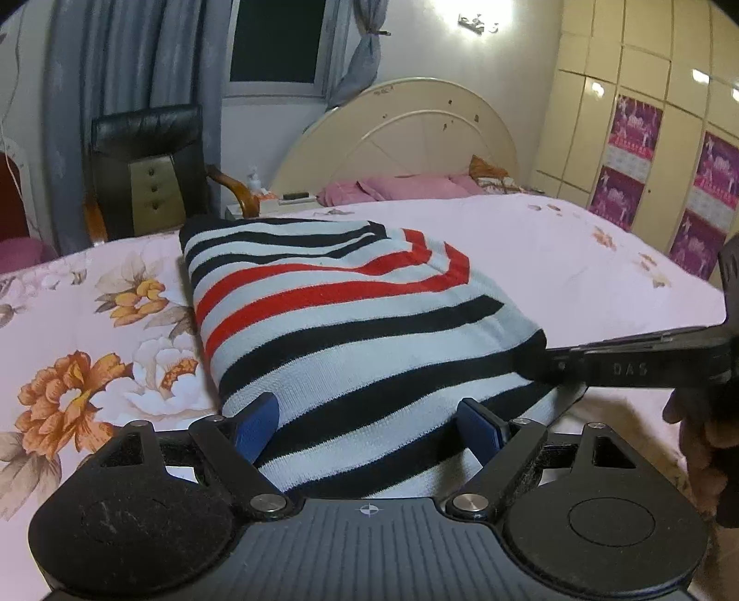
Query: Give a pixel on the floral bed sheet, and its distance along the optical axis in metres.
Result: [83, 333], 0.21 m
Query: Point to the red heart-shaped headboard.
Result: I can't tell, because I don't see any red heart-shaped headboard.
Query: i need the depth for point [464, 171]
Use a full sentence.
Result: The camera is separated from point [464, 171] by 2.17 m.
